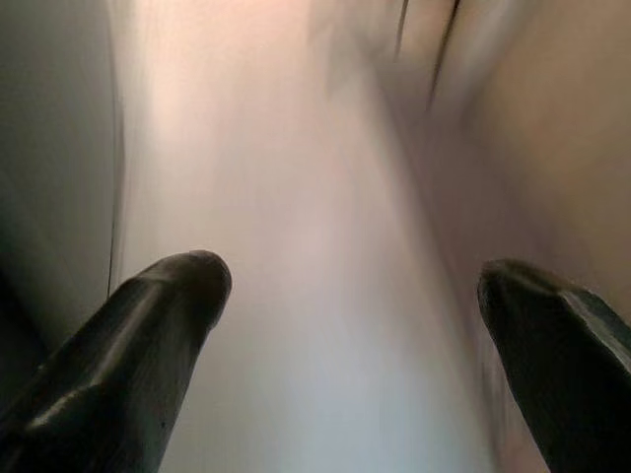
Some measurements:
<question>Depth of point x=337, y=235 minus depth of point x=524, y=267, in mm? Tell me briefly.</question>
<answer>About 730 mm further away.</answer>
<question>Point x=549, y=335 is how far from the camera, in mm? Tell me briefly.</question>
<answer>Close to 73 mm.</answer>
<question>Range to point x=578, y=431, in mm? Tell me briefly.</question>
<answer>Estimated at 66 mm.</answer>
